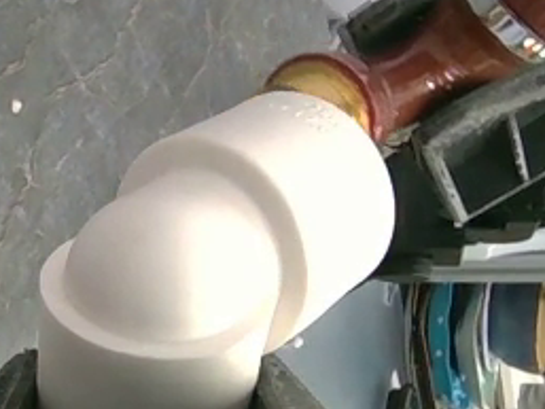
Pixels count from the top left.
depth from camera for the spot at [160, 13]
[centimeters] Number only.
50.8
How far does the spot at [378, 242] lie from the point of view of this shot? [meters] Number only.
0.143
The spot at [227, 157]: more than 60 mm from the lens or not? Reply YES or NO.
YES
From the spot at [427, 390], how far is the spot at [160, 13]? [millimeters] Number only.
637
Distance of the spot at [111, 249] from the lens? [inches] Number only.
4.3
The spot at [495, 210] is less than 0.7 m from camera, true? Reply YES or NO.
YES
